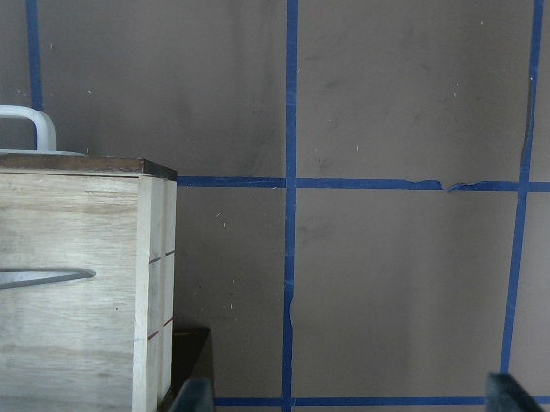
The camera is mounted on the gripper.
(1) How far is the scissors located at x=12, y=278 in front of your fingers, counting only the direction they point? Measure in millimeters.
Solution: 175 millimeters or so.
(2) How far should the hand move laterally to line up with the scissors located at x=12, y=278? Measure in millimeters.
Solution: Should be 239 millimeters to the left.
